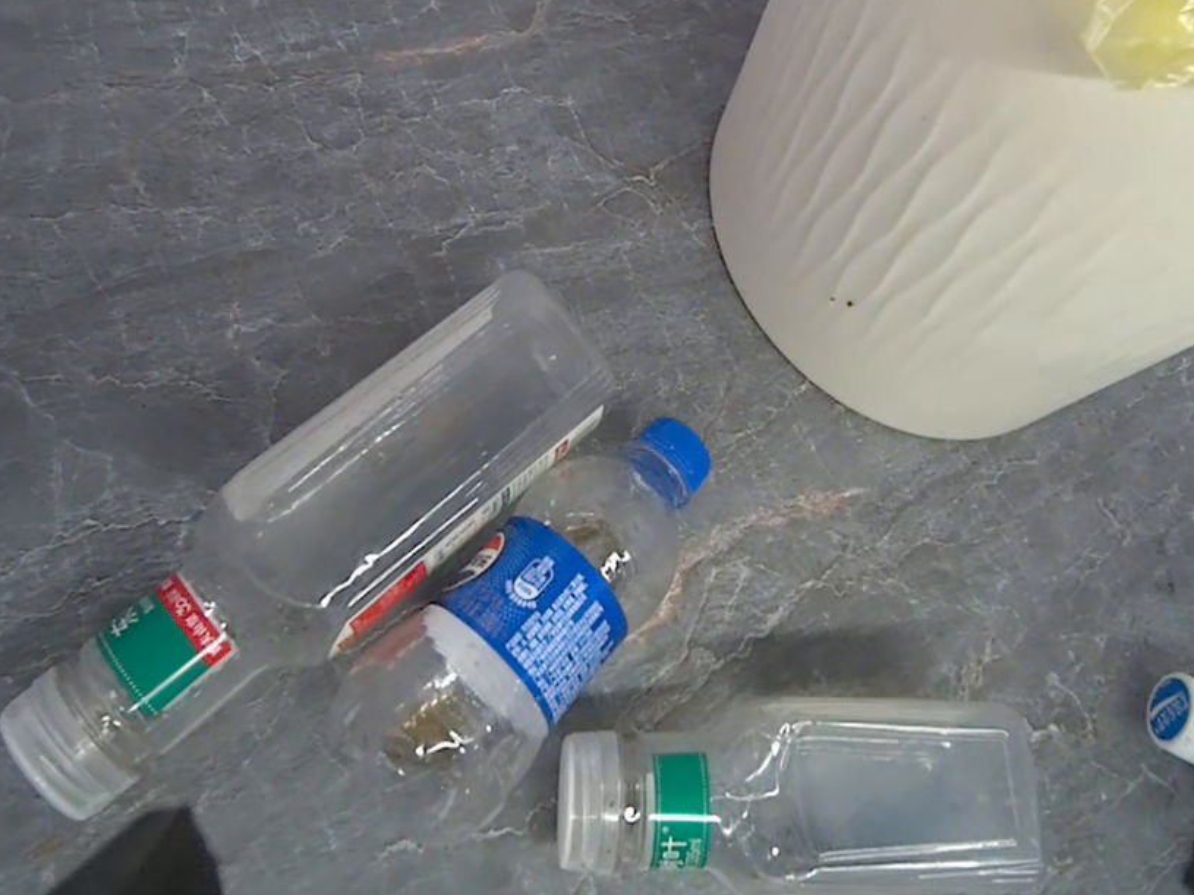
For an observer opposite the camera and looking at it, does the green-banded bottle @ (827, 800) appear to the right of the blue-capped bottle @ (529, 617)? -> No.
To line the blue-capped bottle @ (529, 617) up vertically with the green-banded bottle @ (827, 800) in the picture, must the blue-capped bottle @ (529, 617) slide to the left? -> No.
